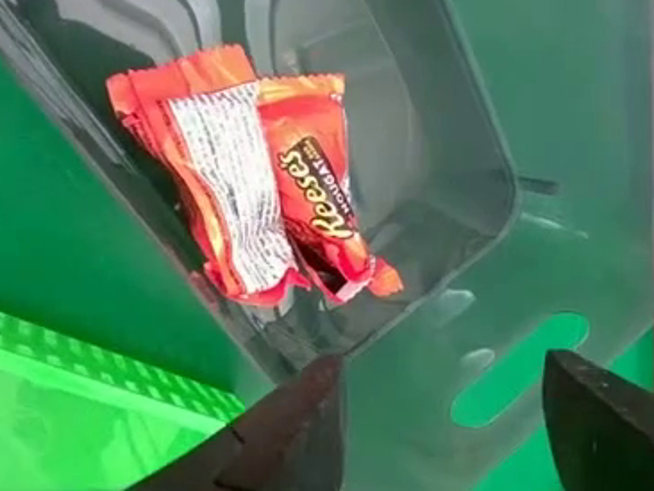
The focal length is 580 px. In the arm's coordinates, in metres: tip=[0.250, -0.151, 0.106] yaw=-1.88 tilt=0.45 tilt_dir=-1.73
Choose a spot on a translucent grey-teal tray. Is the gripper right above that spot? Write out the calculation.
Translucent grey-teal tray: at (567, 166)
Where the gripper would land: (293, 274)
Error right in the image ≈ 0.102 m
Error up in the image ≈ 0.032 m
Image right, in the arm's axes = (cos(yaw), sin(yaw)) = (cos(-1.88), sin(-1.88)) = (-0.304, -0.953)
Image up, in the arm's axes = (-sin(yaw), cos(yaw)) = (0.953, -0.304)
Move = error right × image right + error up × image up = 0.102 × (-0.304, -0.953) + 0.032 × (0.953, -0.304) = (-0.001, -0.107) m
Goal = tip + move = (0.250, -0.151) + (-0.001, -0.107) = (0.249, -0.258) m
Length of the move = √((-0.001)² + (-0.107)²) = 0.107 m
Lined up (within 0.02 m)? 0.107 ≥ 0.02, so no
